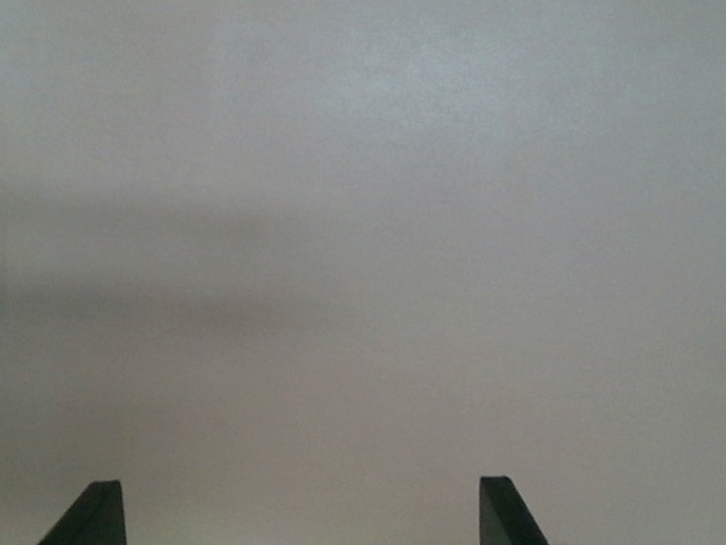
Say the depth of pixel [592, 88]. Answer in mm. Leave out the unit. 621
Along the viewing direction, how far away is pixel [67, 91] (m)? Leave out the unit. 0.587
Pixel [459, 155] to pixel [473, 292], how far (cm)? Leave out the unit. 14.9
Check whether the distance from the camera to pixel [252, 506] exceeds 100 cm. no
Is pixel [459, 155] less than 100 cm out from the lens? yes
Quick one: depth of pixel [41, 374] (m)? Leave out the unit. 0.650
